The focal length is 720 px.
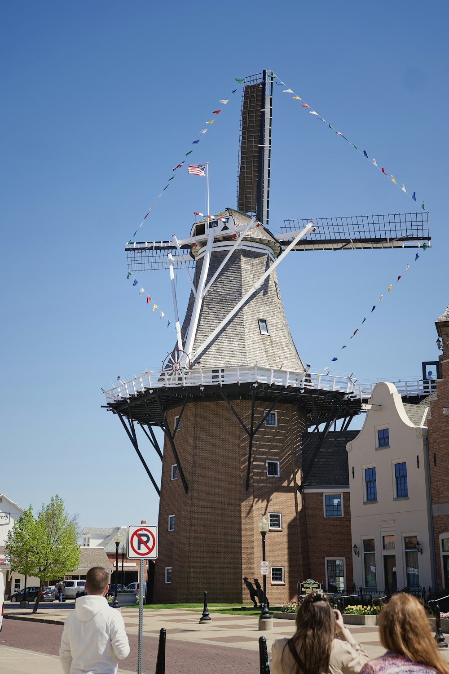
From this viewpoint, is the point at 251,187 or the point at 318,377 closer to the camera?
the point at 318,377

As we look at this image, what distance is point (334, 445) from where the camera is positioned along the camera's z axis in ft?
132

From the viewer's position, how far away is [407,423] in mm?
32781

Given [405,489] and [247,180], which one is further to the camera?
[247,180]

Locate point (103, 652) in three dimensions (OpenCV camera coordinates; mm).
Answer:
(-1044, 2723, 6238)

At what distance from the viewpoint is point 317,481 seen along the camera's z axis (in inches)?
1527

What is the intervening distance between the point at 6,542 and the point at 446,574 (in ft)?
81.9

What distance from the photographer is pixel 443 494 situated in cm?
3020

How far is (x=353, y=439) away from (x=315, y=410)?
9.61 feet

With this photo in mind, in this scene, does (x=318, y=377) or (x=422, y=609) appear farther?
(x=318, y=377)

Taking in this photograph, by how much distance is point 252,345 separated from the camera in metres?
39.4

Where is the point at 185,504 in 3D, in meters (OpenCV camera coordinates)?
(-2.04, 8.66, 37.44)

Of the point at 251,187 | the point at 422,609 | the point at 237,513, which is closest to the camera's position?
the point at 422,609

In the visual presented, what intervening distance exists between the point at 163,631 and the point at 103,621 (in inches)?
232

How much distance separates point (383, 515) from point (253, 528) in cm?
660

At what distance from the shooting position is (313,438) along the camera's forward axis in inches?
1615

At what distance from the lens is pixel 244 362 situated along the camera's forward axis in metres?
38.2

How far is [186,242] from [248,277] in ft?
15.6

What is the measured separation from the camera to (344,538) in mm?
37250

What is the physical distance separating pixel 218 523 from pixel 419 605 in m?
33.5

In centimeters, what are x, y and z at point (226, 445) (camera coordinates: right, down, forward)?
(10, 563, 3734)

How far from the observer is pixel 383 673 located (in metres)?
3.87

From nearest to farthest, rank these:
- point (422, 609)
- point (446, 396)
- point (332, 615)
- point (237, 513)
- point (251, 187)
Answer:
point (422, 609) → point (332, 615) → point (446, 396) → point (237, 513) → point (251, 187)
